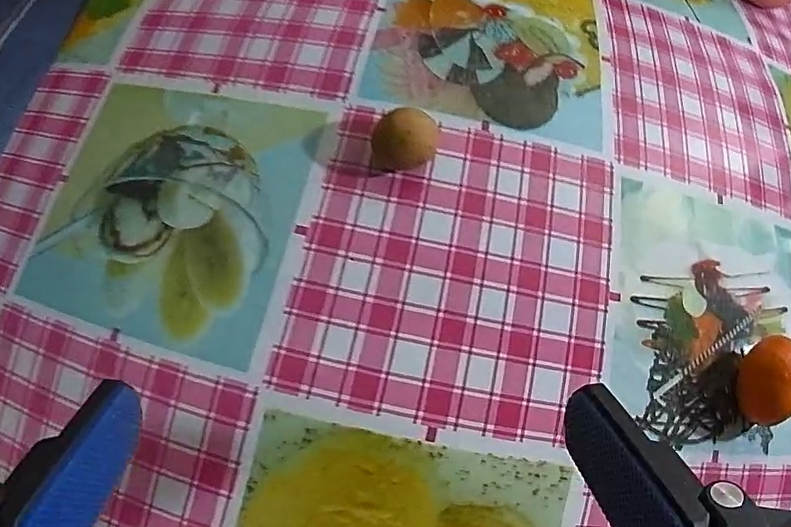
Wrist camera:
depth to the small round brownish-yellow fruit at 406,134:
19.0 cm
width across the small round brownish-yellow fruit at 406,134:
2.6 cm
